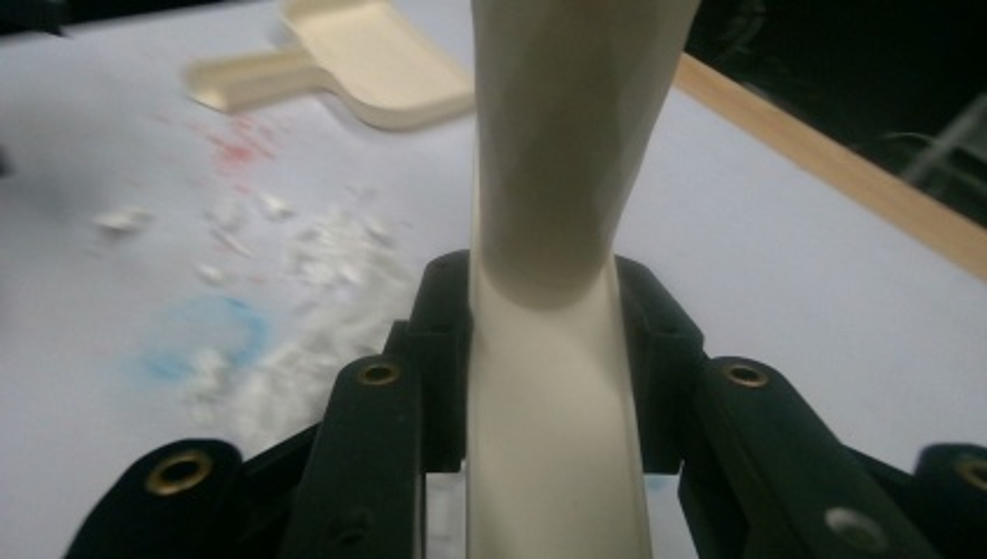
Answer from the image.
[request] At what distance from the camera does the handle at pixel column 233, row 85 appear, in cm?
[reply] Approximately 31.8 centimeters.
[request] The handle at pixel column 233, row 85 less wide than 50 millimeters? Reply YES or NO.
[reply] YES.
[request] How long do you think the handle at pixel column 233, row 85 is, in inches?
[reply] Approximately 3.4 inches.
